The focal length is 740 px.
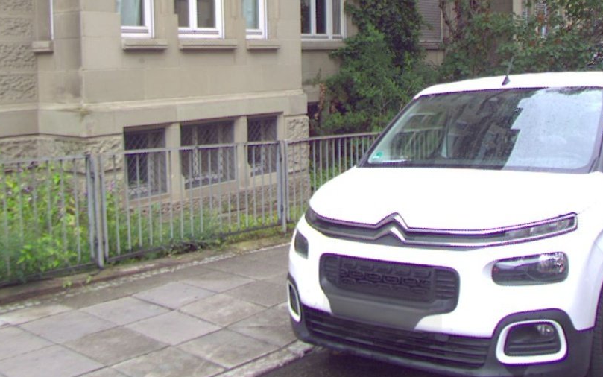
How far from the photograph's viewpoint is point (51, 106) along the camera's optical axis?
9.06 metres

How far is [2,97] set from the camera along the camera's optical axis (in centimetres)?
888

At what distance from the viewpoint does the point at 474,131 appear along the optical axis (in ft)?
21.4

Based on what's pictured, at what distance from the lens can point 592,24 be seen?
16834 mm

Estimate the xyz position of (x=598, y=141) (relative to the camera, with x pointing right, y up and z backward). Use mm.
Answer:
(1707, 271, -4382)

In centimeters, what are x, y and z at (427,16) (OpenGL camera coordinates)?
(285, 375, -1665)

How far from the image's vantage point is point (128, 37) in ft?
29.7

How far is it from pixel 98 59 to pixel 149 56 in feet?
2.66

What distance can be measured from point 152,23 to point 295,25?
14.8ft

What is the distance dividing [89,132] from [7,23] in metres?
1.71

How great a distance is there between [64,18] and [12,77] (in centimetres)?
100

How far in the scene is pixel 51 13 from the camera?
357 inches

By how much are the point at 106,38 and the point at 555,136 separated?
17.2ft

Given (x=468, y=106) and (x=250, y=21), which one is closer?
(x=468, y=106)

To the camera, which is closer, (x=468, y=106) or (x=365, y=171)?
(x=365, y=171)

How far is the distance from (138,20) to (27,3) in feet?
4.74

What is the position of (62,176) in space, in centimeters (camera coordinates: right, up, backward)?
(-195, 9, -592)

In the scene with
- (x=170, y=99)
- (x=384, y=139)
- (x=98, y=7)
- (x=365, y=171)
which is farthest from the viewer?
(x=170, y=99)

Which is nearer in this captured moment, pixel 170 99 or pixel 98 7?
pixel 98 7

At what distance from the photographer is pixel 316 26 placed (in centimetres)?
1426

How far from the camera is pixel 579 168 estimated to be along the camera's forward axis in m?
4.08

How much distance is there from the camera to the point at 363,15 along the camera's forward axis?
14902 mm

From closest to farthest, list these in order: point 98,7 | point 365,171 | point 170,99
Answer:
1. point 365,171
2. point 98,7
3. point 170,99
